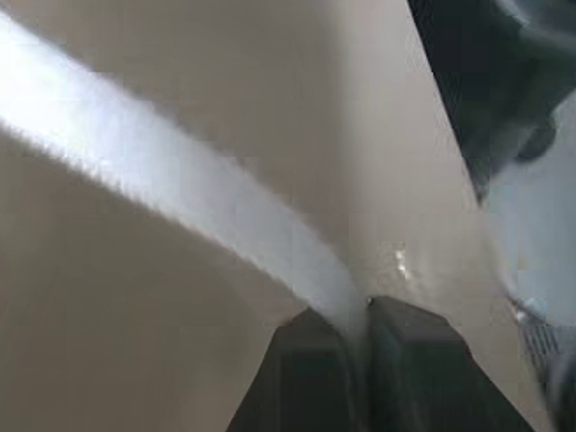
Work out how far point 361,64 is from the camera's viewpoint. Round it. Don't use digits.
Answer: Twenty-four centimetres
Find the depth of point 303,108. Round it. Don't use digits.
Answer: Twenty-one centimetres
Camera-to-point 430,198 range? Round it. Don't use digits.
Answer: Twenty-one centimetres
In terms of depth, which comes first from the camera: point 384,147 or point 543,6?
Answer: Point 384,147
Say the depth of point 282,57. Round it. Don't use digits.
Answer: Twenty-three centimetres
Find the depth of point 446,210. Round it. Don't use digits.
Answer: Twenty-one centimetres
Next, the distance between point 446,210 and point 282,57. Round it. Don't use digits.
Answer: Seven centimetres
